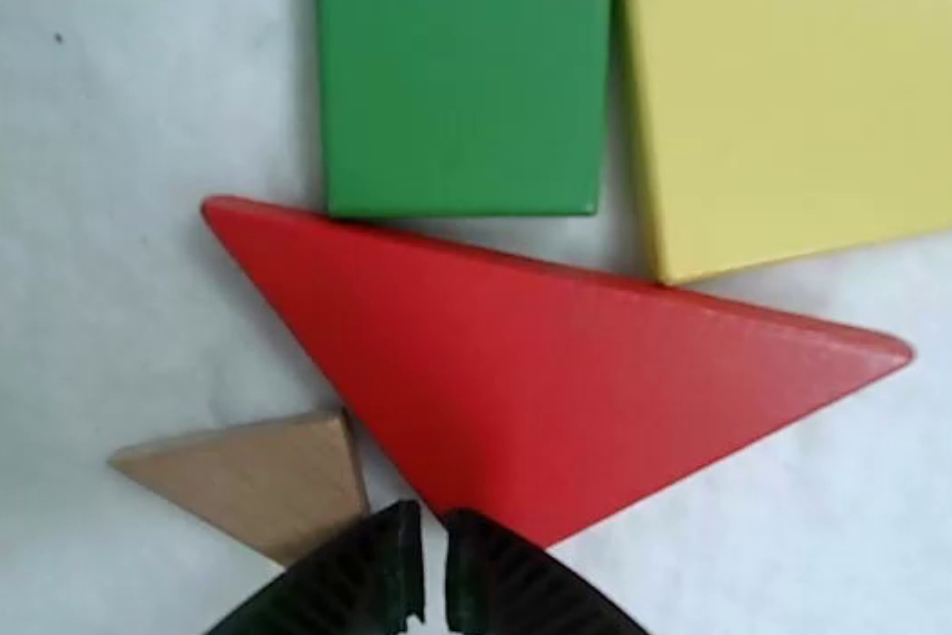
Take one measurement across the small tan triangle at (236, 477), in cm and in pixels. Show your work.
Actual size ≈ 1.9 cm
Edge pixels: (228, 427), (249, 546)
Size in the image = √((249 − 228)² + (546 − 427)²) = 121 px
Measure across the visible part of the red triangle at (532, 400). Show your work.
Actual size ≈ 3.7 cm
Edge pixels: (507, 523), (561, 266)
Size in the image = √((561 − 507)² + (523 − 266)²) = 263 px
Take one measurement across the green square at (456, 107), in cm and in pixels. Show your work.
Actual size ≈ 3.3 cm
Edge pixels: (320, 107), (606, 107)
Size in the image = 606 − 320 = 286 px
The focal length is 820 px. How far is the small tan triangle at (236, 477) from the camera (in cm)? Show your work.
Distance from the camera = focal length × actual size / size in the image = 820 × 1.9 / 121 = 12.9 cm
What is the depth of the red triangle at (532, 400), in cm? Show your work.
Distance from the camera = focal length × actual size / size in the image = 820 × 3.7 / 263 = 11.5 cm
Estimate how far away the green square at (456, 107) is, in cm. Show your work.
Distance from the camera = focal length × actual size / size in the image = 820 × 3.3 / 286 = 9.5 cm
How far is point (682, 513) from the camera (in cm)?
12.6
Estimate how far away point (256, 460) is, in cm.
11.8
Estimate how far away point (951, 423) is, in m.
0.12
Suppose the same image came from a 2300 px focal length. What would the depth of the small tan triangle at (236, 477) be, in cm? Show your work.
Distance from the camera = focal length × actual size / size in the image = 2300 × 1.9 / 121 = 36.1 cm
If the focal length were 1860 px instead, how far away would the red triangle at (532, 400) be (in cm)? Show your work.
Distance from the camera = focal length × actual size / size in the image = 1860 × 3.7 / 263 = 26.2 cm
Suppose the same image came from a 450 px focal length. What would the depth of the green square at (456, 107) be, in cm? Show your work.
Distance from the camera = focal length × actual size / size in the image = 450 × 3.3 / 286 = 5.2 cm
